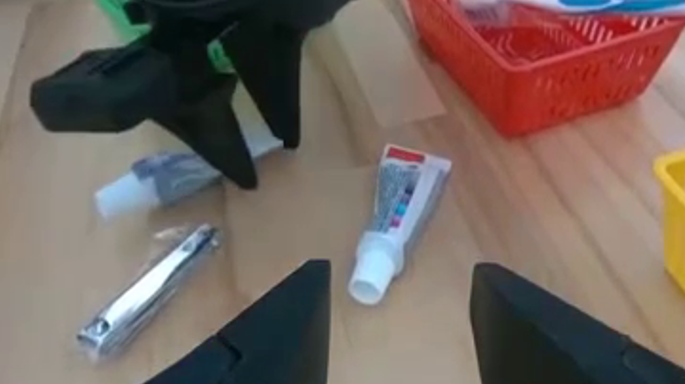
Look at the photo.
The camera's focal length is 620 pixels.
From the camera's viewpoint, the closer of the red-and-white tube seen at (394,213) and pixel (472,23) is the red-and-white tube seen at (394,213).
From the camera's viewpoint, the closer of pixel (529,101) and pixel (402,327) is pixel (402,327).
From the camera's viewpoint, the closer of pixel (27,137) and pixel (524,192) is pixel (524,192).
